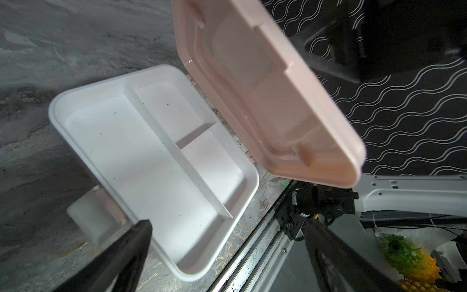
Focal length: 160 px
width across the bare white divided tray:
15.5 cm.
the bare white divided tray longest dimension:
22.4 cm.
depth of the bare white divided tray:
20.2 cm.
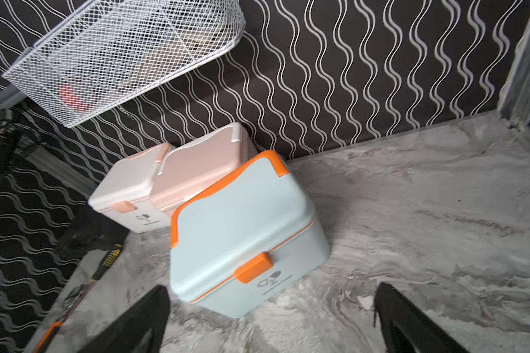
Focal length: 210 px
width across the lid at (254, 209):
21.0 cm.
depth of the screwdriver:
55.2 cm.
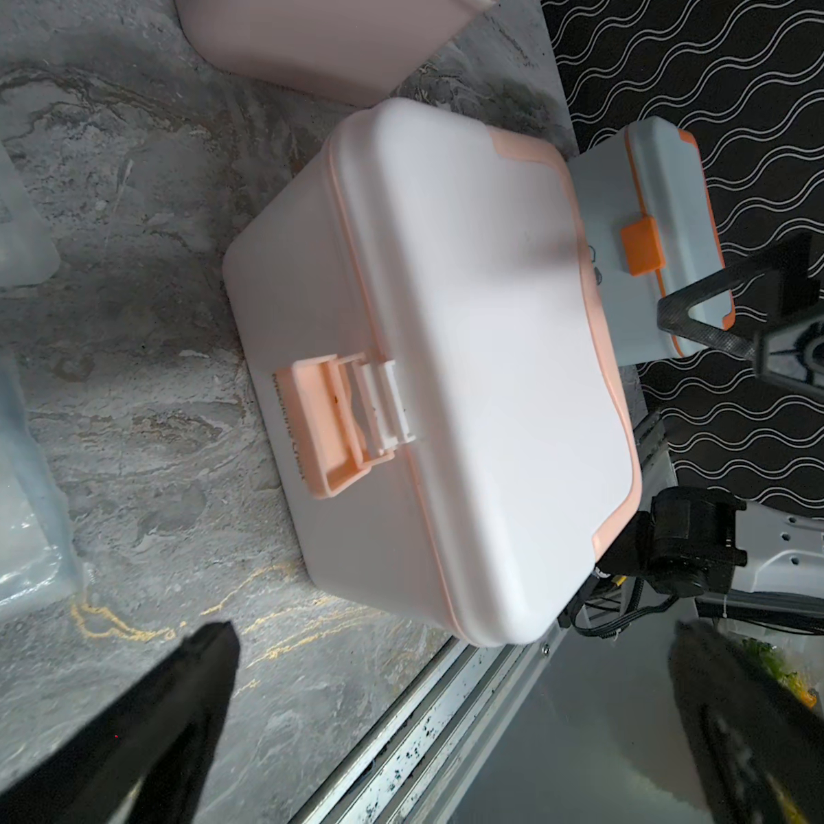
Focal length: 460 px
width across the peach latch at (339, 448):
4.2 cm.
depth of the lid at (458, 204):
19.2 cm.
